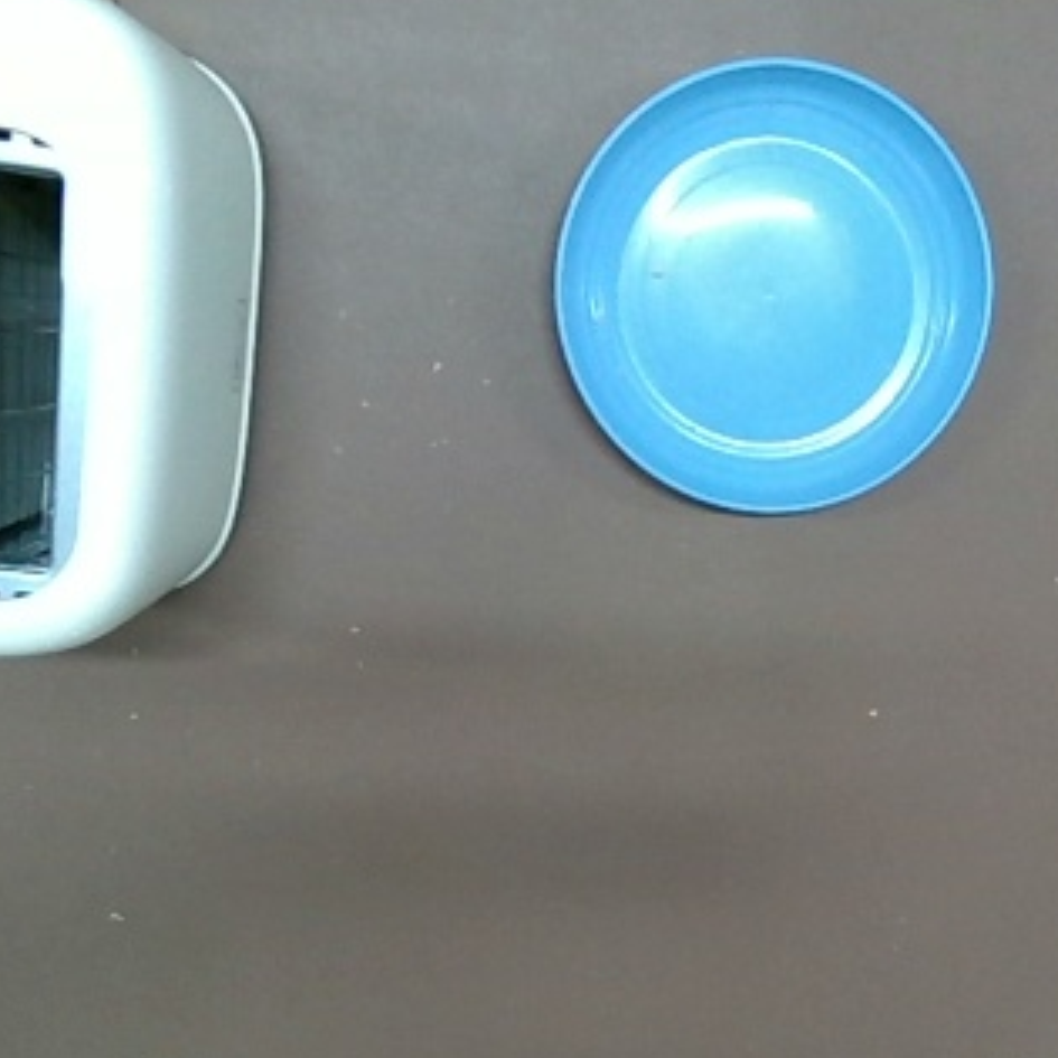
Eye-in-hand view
In this photo, the way the toaster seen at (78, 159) must go, left or right, to reach the blue plate seen at (770, 283) is right.
Against the blue plate seen at (770, 283), in depth from the camera, the toaster is closer.
